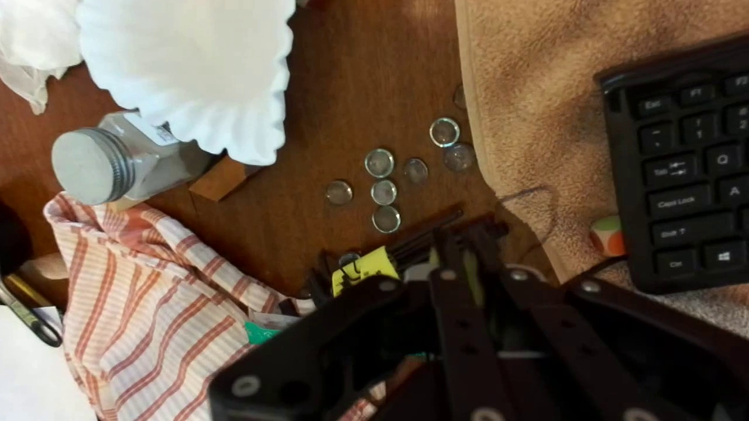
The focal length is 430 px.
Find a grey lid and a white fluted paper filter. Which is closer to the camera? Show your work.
Grey lid: pixel (92, 164), depth ≈ 23.6 cm
White fluted paper filter: pixel (185, 57), depth ≈ 28.6 cm
Comparison: 23.6 < 28.6
Answer: grey lid
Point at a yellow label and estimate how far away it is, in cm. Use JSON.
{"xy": [373, 265], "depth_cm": 32.2}
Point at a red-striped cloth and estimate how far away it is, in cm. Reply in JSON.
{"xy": [154, 332], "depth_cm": 37.2}
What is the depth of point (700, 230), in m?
0.237
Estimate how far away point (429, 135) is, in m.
0.291
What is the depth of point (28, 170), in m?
0.400
